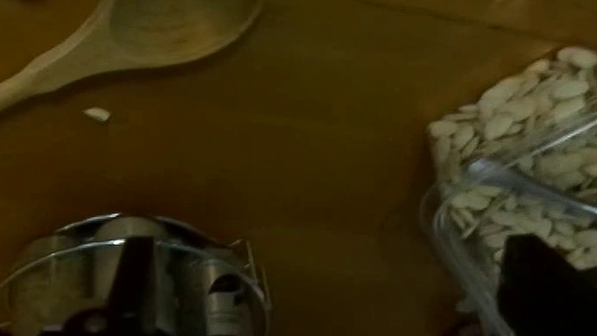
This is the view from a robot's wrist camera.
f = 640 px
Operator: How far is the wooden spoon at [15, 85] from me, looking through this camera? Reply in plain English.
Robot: That's 294 mm.
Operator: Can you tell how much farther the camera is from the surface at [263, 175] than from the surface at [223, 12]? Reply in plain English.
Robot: 79 mm.
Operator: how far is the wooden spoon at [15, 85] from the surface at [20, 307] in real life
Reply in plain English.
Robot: About 117 mm apart.
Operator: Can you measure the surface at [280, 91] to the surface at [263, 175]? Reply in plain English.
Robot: approx 58 mm
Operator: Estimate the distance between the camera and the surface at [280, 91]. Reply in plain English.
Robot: The surface at [280, 91] sits about 336 mm away.
